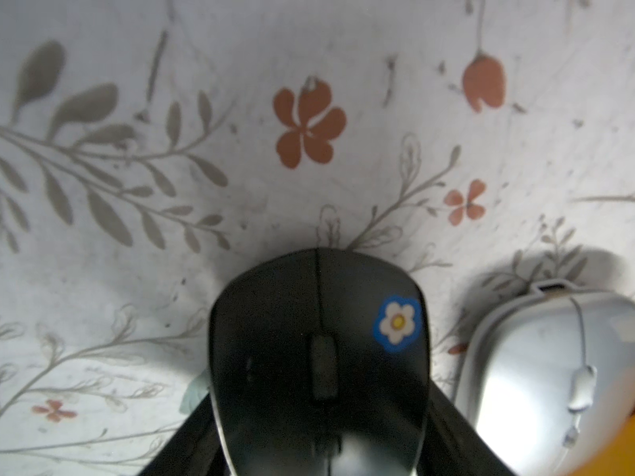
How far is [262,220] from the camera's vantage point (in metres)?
0.067

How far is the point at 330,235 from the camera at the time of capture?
0.070 metres

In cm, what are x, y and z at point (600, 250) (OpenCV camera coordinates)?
(8.8, 0.4, 8.2)

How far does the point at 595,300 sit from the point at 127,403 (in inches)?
5.99

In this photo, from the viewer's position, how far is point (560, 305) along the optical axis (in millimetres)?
76

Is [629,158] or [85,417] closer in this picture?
[629,158]

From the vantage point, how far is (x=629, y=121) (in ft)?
0.209

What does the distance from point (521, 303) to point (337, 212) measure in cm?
6.2

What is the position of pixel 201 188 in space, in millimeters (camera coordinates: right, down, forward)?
(-27, -11, 61)

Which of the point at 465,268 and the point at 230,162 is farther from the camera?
the point at 465,268

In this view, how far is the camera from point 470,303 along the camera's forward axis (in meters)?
0.088

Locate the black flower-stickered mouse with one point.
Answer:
[320,363]

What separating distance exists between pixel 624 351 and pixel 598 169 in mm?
51

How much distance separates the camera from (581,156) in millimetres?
67

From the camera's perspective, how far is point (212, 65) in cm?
5.1

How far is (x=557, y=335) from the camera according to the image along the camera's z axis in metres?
0.075

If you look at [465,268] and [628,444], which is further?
[628,444]
